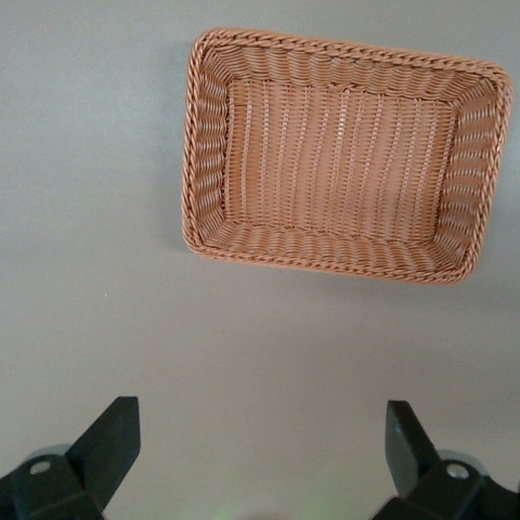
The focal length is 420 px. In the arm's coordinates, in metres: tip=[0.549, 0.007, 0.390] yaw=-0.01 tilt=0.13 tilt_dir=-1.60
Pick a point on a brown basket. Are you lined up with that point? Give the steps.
Brown basket: pixel (338, 156)
Going straight down, the gripper lands at: (282, 253)
Error right in the image ≈ 0.071 m
Error up in the image ≈ 0.112 m
Image right, in the arm's axes = (cos(yaw), sin(yaw)) = (cos(-0.01), sin(-0.01)) = (1.000, -0.010)
Image up, in the arm's axes = (-sin(yaw), cos(yaw)) = (0.010, 1.000)
Move = error right × image right + error up × image up = 0.071 × (1.000, -0.010) + 0.112 × (0.010, 1.000) = (0.072, 0.111) m
Target = tip + move = (0.549, 0.007) + (0.072, 0.111) = (0.621, 0.118) m
Length of the move = √(0.072² + 0.111²) = 0.132 m
Lined up (within 0.02 m)? 0.132 ≥ 0.02, so no
